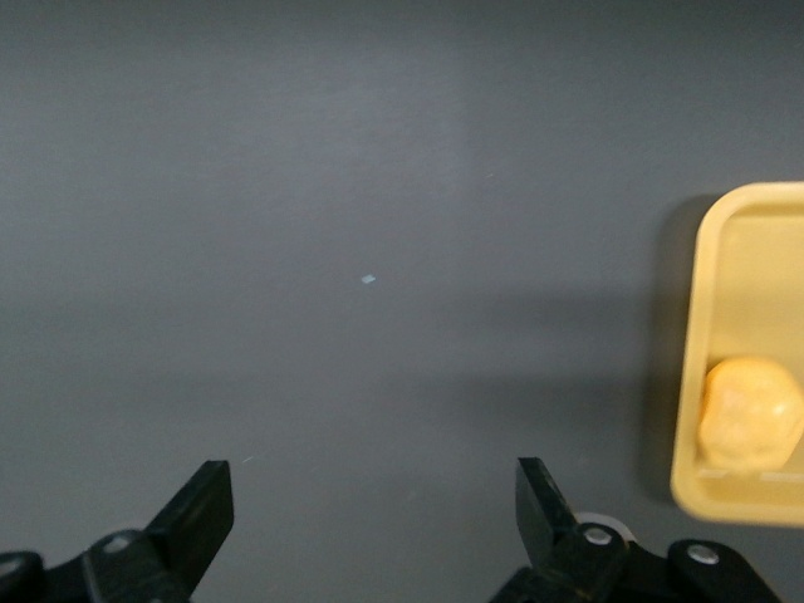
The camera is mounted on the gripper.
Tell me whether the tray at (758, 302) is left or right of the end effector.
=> Right
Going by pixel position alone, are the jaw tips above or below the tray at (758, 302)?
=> Below
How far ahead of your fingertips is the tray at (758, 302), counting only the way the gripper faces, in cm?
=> About 21.7 centimetres
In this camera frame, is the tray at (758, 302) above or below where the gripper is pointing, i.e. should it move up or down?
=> Up
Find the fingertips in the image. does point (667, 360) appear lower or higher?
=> Higher
